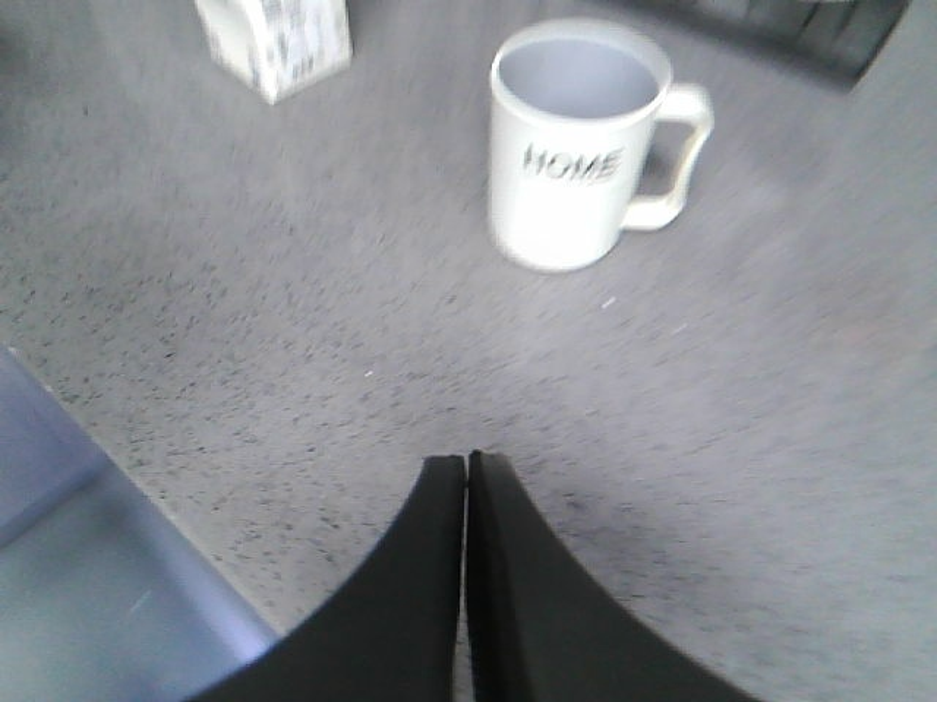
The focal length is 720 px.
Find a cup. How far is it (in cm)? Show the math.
Location: (583, 88)
Endpoints: (491, 144), (702, 147)
Span in pixels = sqrt((702 - 491)**2 + (147 - 144)**2) = 211 px
True span ~ 11.3 cm
Distance = focal length * true span / span in pixels = 720 * 11.3 / 211 = 38.6 cm
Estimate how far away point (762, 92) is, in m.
0.52
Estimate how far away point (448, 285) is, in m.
0.39
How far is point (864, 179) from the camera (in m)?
0.46
